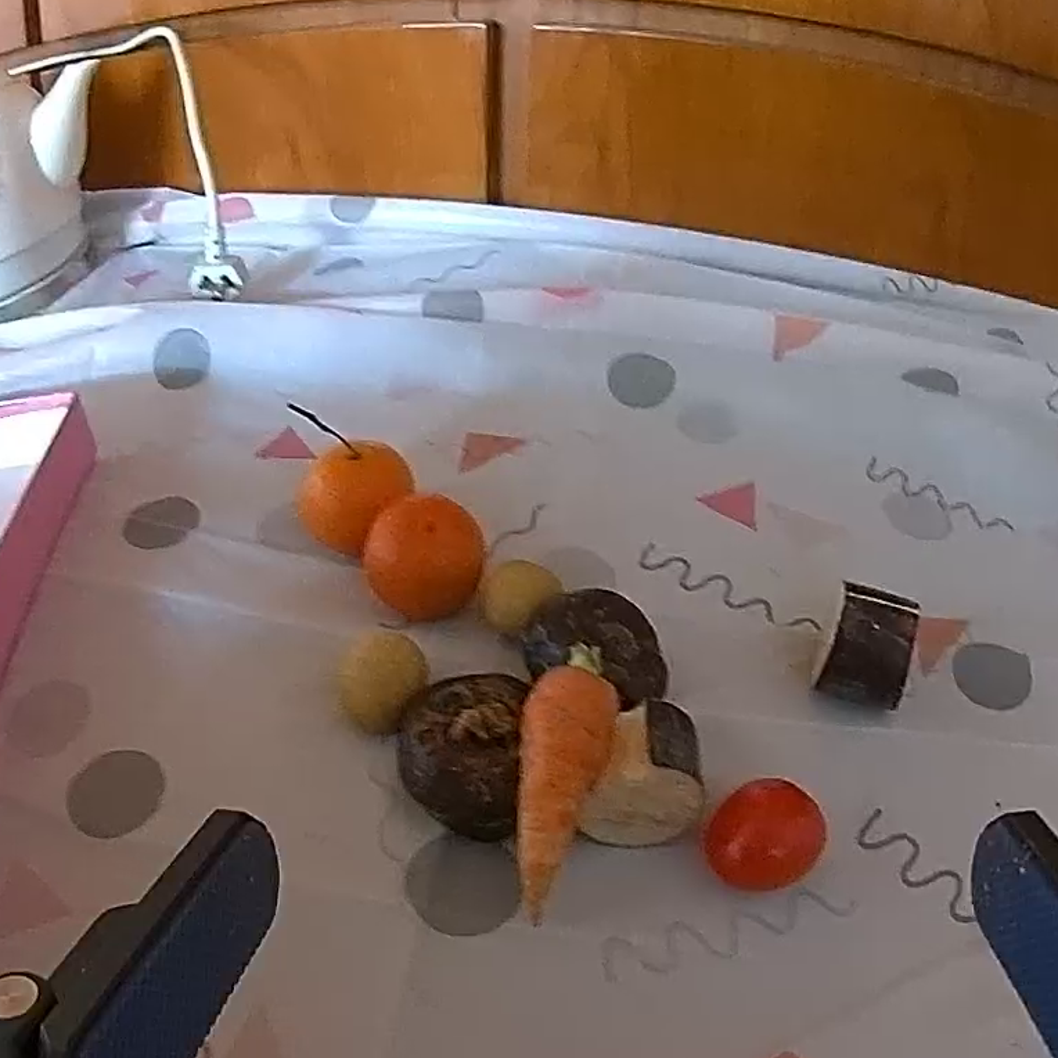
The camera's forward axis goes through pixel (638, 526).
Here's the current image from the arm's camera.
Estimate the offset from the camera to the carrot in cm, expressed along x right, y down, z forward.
-1.3, 5.0, 19.5
